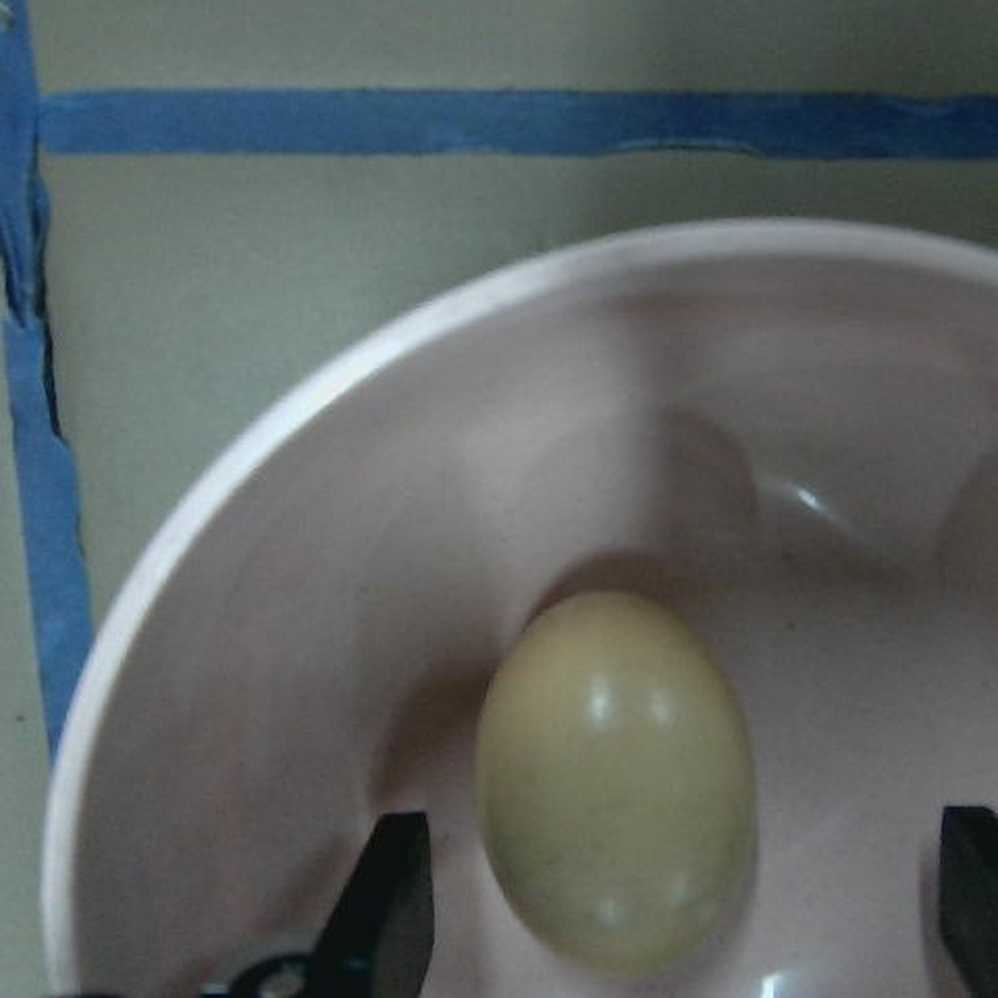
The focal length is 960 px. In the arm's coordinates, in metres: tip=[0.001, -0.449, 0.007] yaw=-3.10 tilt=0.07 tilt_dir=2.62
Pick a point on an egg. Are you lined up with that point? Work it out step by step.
Egg: pixel (614, 780)
Where the gripper would land: (679, 848)
Offset right in the picture ≈ -0.012 m
Offset up in the picture ≈ 0.024 m
Picture right, in the arm's axes = (cos(yaw), sin(yaw)) = (cos(-3.10), sin(-3.10)) = (-0.999, -0.042)
Picture up, in the arm's axes = (-sin(yaw), cos(yaw)) = (0.042, -0.999)
Move = offset right × picture right + offset up × picture up = -0.012 × (-0.999, -0.042) + 0.024 × (0.042, -0.999) = (0.013, -0.023) m
Goal = tip + move = (0.001, -0.449) + (0.013, -0.023) = (0.014, -0.472) m
Distance to move = √(0.013² + (-0.023)²) = 0.026 m
Lined up (within 0.02 m)? 0.026 ≥ 0.02, so no
